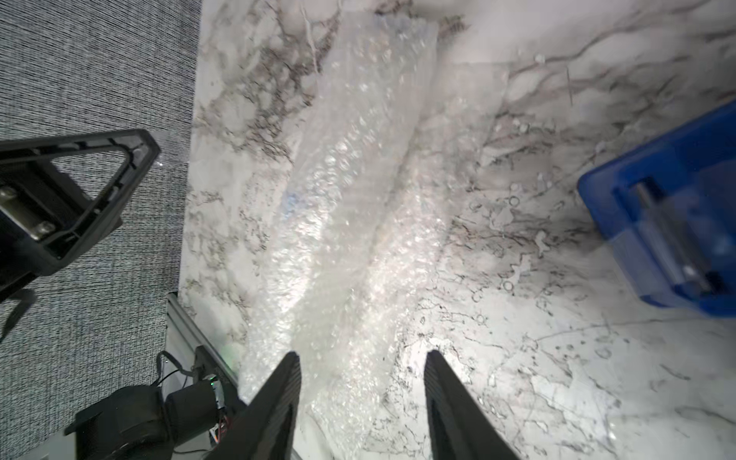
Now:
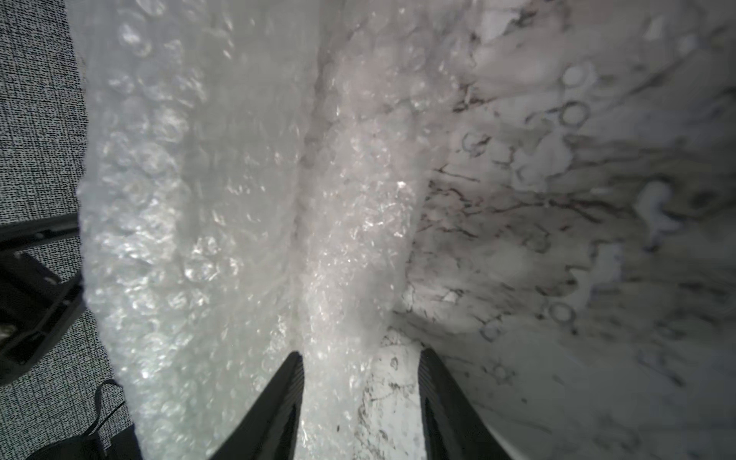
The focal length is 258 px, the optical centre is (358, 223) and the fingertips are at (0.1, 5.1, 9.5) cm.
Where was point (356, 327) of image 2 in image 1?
[401, 299]
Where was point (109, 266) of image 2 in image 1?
[296, 238]
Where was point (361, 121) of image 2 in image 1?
[422, 188]
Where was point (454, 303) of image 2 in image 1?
[459, 283]
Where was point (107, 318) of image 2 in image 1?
[283, 264]
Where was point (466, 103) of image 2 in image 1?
[472, 189]
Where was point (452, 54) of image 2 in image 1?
[468, 168]
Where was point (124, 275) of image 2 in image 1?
[302, 242]
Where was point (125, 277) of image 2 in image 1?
[303, 243]
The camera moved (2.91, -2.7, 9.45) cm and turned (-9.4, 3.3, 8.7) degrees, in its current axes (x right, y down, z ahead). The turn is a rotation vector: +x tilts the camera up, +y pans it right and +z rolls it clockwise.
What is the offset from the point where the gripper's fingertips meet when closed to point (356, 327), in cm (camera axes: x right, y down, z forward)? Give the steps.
In image 1: (401, 299)
Lens distortion: small
Corrected for the turn = (401, 299) rotated by (9.4, -3.3, -8.7) degrees = (392, 249)
Shift in y = 249 - 327 = -78 px
Pixels from centre = 249 - 223 = 26 px
Depth = (focal length * move down - pixels from centre * move ahead) / shift = (258 * (-2.7) - 26 * 9.45) / (-78) = (-696.6 - 245.7) / (-78) = -942.3 / (-78) = 12.1 cm
Right of the camera ~ -0.1 cm
Down from the camera ~ 4.6 cm
From the fingertips = (right, down, depth) - fingertips = (-0.1, 4.6, 12.1) - (0.1, 5.1, 9.5) = (-0.2, -0.5, 2.6) cm
If I closed now, would that point be between the fingertips? no
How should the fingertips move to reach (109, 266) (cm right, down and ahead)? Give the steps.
In image 1: (296, 238)
Lens distortion: small
Corrected for the turn = (296, 238) rotated by (9.4, -3.3, -8.7) degrees = (280, 206)
Shift in x = 280 - 109 = 171 px
Pixels from centre = 280 - 358 = -78 px
Depth = (focal length * move right - pixels from centre * move ahead) / shift = (258 * 2.91 - (-78) * 9.45) / 171 = (750.78 - (-737.1)) / 171 = 1487.88 / 171 = 8.7 cm
Right of the camera = (x - centre x) * depth / focal length = (109 - 358) * 8.7 / 258 = -8.4 cm
Down from the camera = (y - centre y) * depth / focal length = (266 - 223) * 8.7 / 258 = 1.4 cm
From the fingertips = (right, down, depth) - fingertips = (-8.4, 1.4, 8.7) - (0.1, 5.1, 9.5) = (-8.5, -3.7, -0.8) cm
If I closed now, would that point be between the fingertips? no
